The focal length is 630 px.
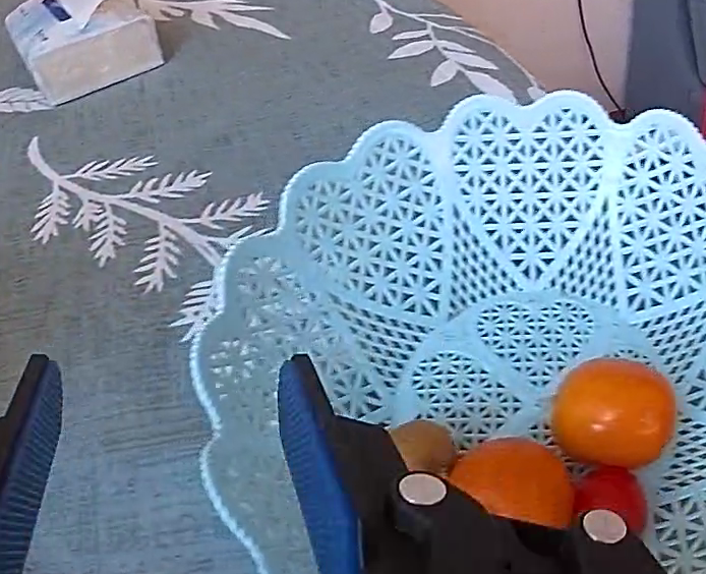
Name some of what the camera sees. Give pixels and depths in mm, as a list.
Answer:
- basket (579,242): 247 mm

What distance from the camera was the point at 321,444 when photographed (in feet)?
0.32

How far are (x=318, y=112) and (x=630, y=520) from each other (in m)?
0.28

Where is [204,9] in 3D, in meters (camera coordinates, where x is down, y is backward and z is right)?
(-0.235, -0.484, -0.117)

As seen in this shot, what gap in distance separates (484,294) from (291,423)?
0.15 m

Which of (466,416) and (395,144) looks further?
(395,144)

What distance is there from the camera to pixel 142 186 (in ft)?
1.04

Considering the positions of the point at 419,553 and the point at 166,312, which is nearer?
the point at 419,553

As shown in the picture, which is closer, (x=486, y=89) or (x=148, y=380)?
(x=148, y=380)

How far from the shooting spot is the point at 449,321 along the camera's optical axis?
0.801 feet

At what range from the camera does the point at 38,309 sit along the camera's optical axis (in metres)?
0.26

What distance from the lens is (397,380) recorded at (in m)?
0.23

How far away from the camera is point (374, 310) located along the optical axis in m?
0.24

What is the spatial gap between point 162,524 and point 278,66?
12.31 inches

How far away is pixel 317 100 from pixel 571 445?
0.866ft

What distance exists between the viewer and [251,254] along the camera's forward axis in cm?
20.9

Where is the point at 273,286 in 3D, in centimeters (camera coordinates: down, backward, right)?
(0.0, -21.3, -2.7)

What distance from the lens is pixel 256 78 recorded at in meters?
0.39
